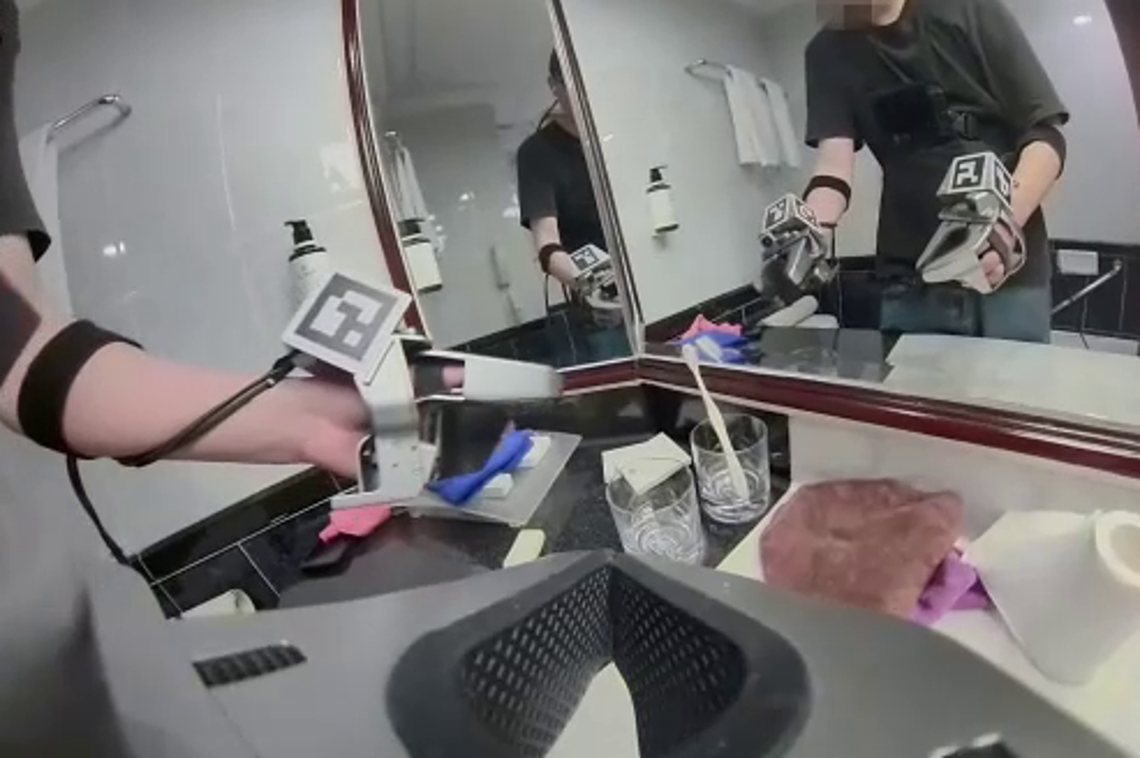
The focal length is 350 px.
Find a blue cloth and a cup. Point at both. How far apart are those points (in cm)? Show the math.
Blue cloth: pixel (461, 493), depth ≈ 39.4 cm
Cup: pixel (722, 504), depth ≈ 34.4 cm
Offset across the image ≈ 30.1 cm
Depth offset = 39.4 − 34.4 = 5.0 cm
Straight-line distance = √(offset across the image² + depth offset²) = √(30.1² + 5.0²) = 30.5 cm
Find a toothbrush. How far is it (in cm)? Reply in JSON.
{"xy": [687, 352], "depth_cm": 40.1}
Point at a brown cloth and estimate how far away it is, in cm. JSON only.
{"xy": [868, 541], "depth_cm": 22.2}
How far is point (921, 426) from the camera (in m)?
0.225
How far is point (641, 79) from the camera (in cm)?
79.3
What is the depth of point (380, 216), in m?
0.500
